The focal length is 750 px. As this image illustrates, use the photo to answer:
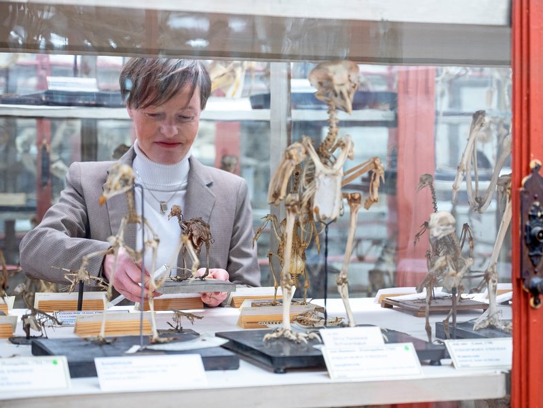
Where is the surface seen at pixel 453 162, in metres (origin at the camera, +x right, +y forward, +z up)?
(0.42, 1.72, 0.10)

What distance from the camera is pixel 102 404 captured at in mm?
1113

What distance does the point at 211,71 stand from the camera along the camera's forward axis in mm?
2047

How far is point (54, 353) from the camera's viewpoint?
4.00 ft

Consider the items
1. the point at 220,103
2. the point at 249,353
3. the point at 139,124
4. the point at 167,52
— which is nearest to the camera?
the point at 249,353

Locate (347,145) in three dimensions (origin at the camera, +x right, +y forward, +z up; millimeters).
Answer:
(140, 1373, 106)

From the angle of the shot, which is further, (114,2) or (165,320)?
(165,320)

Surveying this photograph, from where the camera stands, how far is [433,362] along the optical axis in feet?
4.32

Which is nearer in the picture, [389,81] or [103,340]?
[103,340]

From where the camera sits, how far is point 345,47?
1.69 meters

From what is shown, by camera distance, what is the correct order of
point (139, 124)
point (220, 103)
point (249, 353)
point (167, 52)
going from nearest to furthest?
1. point (249, 353)
2. point (167, 52)
3. point (139, 124)
4. point (220, 103)

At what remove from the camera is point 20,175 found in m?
1.79

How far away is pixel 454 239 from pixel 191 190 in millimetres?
830

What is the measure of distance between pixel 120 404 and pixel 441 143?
1.01 meters

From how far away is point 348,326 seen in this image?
1.44m

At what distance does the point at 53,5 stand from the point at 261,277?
120 centimetres

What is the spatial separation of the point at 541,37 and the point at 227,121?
4.69ft

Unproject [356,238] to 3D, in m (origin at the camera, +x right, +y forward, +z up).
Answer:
(0.20, 1.75, -0.08)

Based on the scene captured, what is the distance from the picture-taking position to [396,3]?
4.71ft

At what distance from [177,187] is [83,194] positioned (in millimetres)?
255

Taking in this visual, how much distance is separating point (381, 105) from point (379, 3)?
0.52 m

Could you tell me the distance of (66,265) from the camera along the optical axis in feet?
6.09

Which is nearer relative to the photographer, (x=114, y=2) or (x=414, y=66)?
(x=114, y=2)
